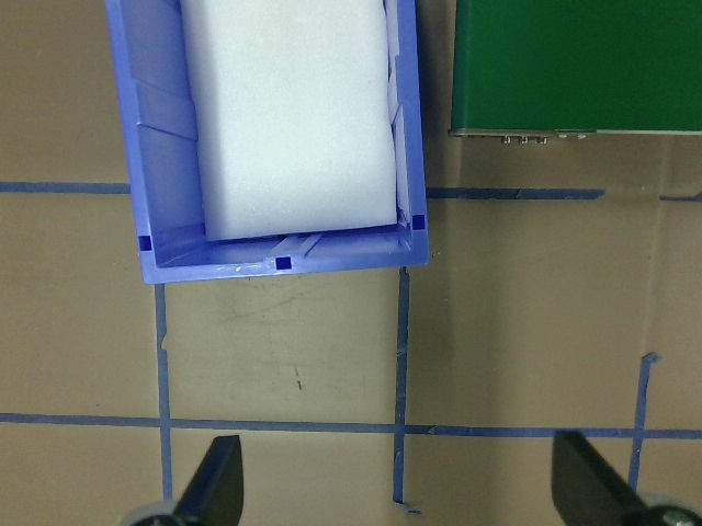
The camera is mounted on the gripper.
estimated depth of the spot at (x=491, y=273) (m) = 0.49
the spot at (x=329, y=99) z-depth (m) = 0.43
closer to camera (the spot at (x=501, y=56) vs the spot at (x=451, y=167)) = spot at (x=501, y=56)
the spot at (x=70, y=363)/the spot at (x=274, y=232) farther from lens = spot at (x=70, y=363)
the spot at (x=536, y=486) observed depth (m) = 0.52
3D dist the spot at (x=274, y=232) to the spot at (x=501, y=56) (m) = 0.24
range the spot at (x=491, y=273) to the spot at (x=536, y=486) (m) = 0.23
